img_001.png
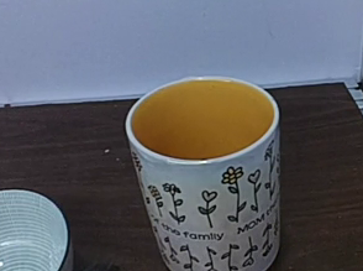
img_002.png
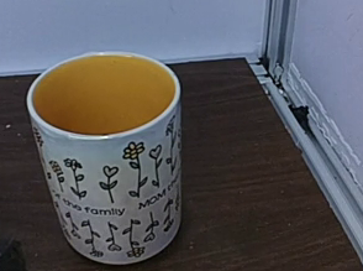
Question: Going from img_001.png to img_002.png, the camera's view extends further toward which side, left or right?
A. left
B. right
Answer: B.

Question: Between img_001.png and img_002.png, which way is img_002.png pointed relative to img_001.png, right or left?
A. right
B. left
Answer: A.

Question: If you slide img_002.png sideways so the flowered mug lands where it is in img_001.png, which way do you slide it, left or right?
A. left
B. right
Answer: B.

